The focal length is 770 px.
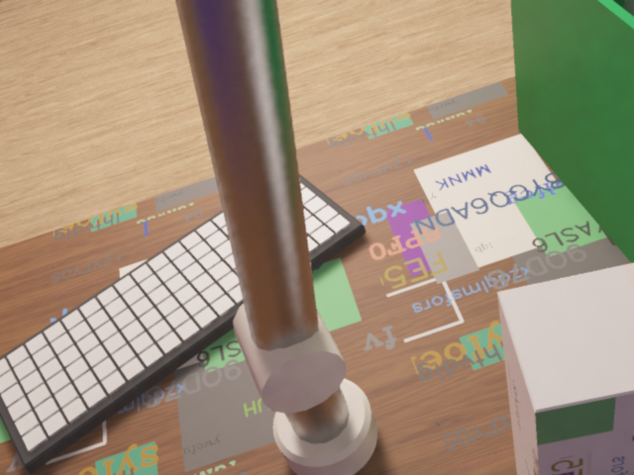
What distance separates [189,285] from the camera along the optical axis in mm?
722

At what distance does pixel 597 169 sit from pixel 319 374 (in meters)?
0.311

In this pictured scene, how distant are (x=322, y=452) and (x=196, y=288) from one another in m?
0.229

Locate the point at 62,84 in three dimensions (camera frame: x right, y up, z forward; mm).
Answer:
(-819, 494, 2512)

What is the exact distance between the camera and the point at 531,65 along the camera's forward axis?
27.01 inches

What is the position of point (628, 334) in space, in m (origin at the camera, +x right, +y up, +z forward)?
(0.121, -0.038, 0.295)

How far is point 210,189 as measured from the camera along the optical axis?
0.836 m

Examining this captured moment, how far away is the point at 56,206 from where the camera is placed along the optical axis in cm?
208.5

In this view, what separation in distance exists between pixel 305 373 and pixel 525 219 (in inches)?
12.37

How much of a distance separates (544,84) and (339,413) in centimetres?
34.4

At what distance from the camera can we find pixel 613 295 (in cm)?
30.9

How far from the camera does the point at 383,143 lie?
819 mm

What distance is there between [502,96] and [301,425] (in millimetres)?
456

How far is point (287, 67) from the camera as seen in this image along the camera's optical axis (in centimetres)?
227.6

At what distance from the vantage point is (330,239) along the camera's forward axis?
723mm

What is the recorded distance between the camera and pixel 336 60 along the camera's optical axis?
2.242m

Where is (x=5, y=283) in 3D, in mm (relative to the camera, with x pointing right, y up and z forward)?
(-324, -48, 811)

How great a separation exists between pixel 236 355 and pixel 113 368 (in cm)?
10.7
